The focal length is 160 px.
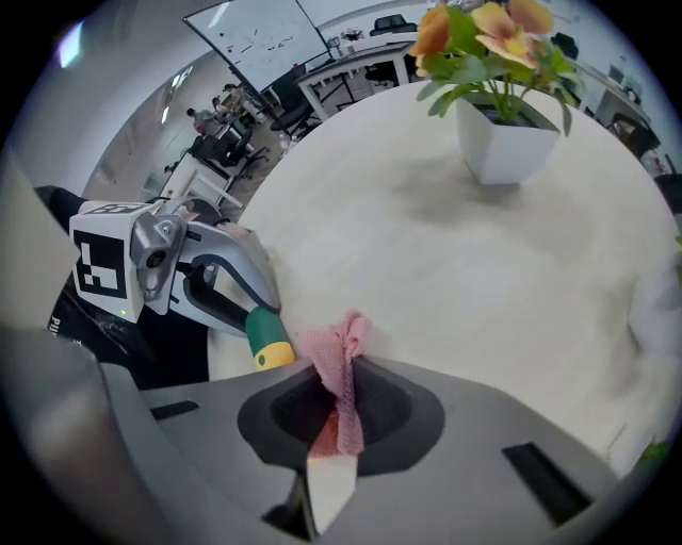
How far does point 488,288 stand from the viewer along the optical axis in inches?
3.92

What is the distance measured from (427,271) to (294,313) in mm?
135

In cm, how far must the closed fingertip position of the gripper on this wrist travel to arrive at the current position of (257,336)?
8.0

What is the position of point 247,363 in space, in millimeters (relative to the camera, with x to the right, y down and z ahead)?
(-125, 114, 177)

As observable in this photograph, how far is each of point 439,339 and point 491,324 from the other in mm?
43

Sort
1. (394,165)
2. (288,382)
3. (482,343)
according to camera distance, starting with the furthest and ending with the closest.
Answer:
1. (394,165)
2. (482,343)
3. (288,382)

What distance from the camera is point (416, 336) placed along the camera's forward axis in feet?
0.375

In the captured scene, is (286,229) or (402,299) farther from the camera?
(286,229)

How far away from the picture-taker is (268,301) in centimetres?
15.4

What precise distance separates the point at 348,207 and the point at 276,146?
9.753 feet

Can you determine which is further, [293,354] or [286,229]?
[286,229]

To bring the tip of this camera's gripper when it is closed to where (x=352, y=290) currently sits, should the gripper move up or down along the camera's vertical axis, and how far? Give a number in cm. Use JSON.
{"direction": "up", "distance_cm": 4.0}

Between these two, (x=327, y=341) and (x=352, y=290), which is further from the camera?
(x=352, y=290)

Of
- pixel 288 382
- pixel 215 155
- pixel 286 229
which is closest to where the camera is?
pixel 288 382

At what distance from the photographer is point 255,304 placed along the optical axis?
0.196m

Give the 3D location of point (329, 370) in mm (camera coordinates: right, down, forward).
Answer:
(-8, 54, 84)

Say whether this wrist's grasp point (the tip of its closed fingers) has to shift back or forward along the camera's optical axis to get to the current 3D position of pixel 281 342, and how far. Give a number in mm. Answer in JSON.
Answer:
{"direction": "forward", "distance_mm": 31}

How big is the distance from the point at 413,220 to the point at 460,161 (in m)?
0.099

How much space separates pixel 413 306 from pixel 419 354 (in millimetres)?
38

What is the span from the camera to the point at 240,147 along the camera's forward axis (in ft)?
6.390

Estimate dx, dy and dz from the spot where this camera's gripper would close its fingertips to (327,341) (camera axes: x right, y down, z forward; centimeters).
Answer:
(-0.3, -1.1, -0.8)

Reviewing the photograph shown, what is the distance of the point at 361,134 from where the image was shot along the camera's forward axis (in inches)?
8.31

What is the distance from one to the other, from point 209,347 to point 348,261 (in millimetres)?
294

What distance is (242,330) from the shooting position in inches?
6.19

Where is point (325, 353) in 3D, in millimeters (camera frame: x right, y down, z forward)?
(-11, 47, 91)

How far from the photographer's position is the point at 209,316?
140 millimetres

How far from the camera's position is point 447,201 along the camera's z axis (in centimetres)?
13.0
